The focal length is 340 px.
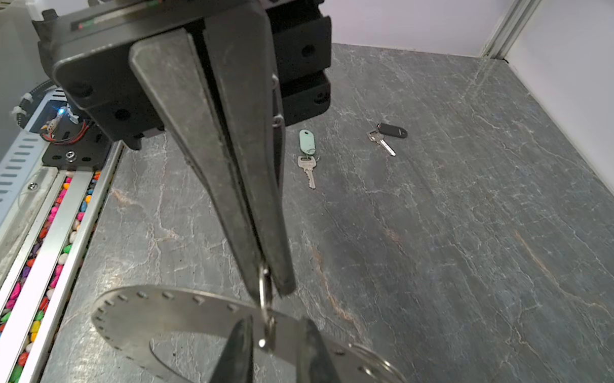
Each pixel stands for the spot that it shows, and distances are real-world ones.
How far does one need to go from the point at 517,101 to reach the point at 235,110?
2.338ft

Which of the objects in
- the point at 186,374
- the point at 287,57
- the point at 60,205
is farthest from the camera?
the point at 60,205

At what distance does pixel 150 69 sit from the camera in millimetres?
98

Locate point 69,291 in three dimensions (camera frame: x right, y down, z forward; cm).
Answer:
(-23.8, 9.2, 33.1)

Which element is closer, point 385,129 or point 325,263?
point 325,263

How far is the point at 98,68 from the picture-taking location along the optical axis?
0.335 ft

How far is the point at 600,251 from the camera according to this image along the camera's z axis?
0.48 meters

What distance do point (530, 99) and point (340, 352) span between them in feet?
2.40

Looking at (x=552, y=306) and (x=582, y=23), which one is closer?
(x=552, y=306)

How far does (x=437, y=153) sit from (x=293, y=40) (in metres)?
0.45

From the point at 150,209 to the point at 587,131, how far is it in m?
0.70

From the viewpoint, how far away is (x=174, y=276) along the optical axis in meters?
0.35

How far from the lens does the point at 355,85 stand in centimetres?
60.2

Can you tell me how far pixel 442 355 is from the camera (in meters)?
0.37

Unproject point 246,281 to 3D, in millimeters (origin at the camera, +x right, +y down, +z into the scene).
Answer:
(-17, 22, 95)

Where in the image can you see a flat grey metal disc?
[139, 321]

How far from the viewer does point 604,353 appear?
40.5 cm

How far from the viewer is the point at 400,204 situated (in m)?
0.47
